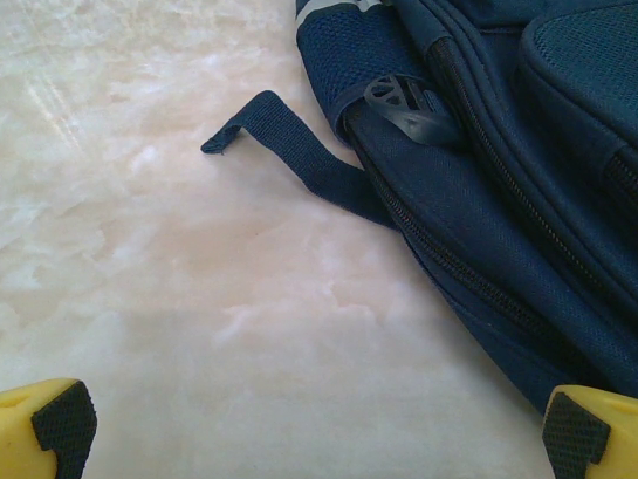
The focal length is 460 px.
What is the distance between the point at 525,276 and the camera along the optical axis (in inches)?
5.35

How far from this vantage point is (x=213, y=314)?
172 millimetres

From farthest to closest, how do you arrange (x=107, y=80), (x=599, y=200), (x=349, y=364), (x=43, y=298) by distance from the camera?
1. (x=107, y=80)
2. (x=43, y=298)
3. (x=349, y=364)
4. (x=599, y=200)

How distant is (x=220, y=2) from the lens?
316 millimetres

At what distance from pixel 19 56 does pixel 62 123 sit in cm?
8.7

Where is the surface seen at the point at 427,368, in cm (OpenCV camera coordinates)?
(3.7, 4.4, 15.6)

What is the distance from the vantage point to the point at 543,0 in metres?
0.192

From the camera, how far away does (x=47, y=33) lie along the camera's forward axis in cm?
30.4

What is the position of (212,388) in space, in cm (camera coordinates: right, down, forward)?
(-3.6, 5.0, 15.5)

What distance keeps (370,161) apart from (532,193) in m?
0.066

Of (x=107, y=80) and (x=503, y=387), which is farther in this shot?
(x=107, y=80)

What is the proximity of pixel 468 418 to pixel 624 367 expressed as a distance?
0.048 metres

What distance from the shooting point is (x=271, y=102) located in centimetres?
20.2

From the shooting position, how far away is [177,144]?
0.753ft

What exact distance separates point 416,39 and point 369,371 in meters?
0.141

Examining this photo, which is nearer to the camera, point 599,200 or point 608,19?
point 599,200

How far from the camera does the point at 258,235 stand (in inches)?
7.60

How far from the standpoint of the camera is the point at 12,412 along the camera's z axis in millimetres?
74

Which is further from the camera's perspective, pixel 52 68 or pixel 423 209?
pixel 52 68

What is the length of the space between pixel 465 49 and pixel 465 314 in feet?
0.335

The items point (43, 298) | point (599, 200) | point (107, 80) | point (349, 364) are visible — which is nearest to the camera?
point (599, 200)

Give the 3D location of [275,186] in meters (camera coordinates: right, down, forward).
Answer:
(-0.020, -0.024, 0.210)

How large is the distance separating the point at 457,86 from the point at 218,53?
163 mm
